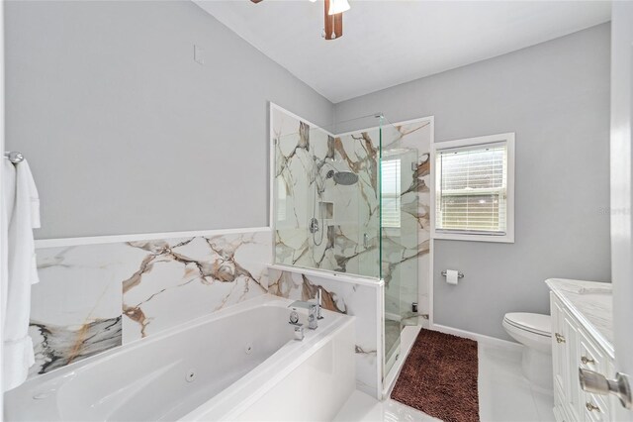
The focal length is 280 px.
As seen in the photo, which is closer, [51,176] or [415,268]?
[51,176]

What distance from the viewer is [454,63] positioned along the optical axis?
2580mm

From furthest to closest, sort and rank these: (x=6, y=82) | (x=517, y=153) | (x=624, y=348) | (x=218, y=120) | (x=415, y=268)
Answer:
1. (x=415, y=268)
2. (x=517, y=153)
3. (x=218, y=120)
4. (x=6, y=82)
5. (x=624, y=348)

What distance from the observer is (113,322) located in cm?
147

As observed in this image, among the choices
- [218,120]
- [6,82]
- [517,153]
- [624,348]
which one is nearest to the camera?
[624,348]

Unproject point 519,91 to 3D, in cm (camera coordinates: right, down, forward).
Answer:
(174, -102, 236)

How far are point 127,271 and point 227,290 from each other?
0.69 meters

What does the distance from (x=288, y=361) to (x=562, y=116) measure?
2.70 meters

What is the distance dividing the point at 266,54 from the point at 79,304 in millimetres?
2215

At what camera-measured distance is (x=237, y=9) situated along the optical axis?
1962 millimetres

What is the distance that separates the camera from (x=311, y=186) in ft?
8.76

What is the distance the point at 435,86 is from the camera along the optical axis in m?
2.75

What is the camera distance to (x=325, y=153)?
2787 millimetres

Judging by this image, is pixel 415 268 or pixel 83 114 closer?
pixel 83 114

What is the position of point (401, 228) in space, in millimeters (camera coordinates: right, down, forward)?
(769, 157, 2508)

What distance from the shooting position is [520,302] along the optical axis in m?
2.37

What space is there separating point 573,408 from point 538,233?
1.34 m

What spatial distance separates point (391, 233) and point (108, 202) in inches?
74.7

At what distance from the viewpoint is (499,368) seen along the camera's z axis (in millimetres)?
2143

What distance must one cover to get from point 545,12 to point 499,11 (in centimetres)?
34

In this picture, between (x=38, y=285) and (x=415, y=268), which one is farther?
(x=415, y=268)

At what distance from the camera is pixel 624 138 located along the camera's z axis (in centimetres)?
51

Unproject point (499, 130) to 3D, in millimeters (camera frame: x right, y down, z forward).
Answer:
(1624, -714, 2443)
